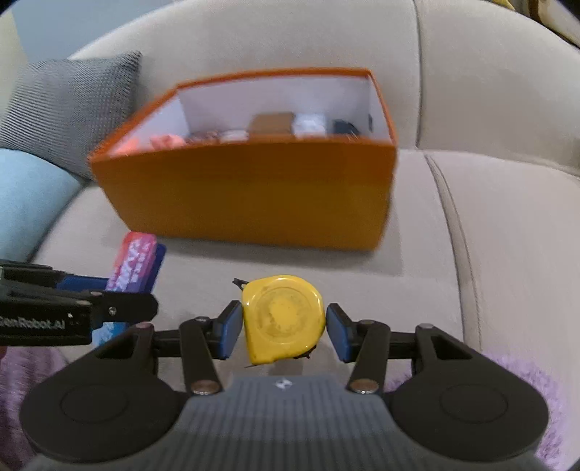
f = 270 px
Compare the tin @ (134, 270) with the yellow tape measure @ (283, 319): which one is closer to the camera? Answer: The yellow tape measure
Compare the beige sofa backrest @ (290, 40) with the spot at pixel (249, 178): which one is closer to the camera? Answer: The spot at pixel (249, 178)
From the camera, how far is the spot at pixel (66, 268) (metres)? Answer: 0.348 metres
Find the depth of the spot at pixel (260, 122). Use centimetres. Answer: 39.9 centimetres
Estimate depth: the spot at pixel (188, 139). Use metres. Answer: 0.453 metres
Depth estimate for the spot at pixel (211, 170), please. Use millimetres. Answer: 218 millimetres
